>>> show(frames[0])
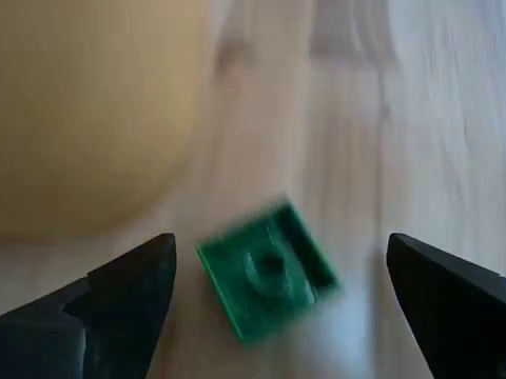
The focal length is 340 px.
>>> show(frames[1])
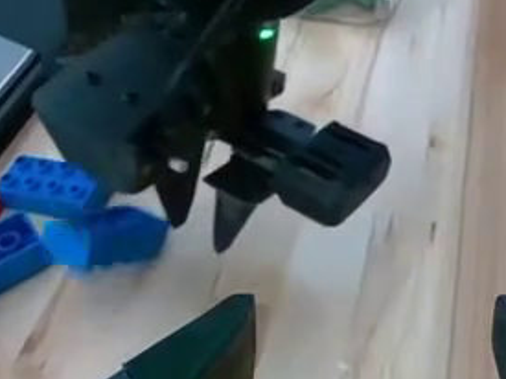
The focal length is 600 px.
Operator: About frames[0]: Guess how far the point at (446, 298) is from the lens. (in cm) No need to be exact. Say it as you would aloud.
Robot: eight centimetres
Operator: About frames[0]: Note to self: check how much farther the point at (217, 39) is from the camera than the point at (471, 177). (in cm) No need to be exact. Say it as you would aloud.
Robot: four centimetres
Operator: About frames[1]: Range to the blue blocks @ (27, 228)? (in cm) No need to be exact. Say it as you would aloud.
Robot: thirty-seven centimetres
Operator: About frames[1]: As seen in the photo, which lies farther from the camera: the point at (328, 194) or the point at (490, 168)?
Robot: the point at (490, 168)
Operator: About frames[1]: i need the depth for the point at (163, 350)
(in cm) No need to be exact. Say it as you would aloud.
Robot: eight centimetres
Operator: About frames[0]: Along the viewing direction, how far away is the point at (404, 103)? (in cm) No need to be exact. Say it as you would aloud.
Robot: fifteen centimetres
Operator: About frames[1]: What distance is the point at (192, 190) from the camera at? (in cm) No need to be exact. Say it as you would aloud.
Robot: thirty-four centimetres
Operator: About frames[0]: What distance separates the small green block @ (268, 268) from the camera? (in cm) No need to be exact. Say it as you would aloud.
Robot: ten centimetres
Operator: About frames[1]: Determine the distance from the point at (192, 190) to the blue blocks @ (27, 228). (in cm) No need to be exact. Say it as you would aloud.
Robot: eleven centimetres
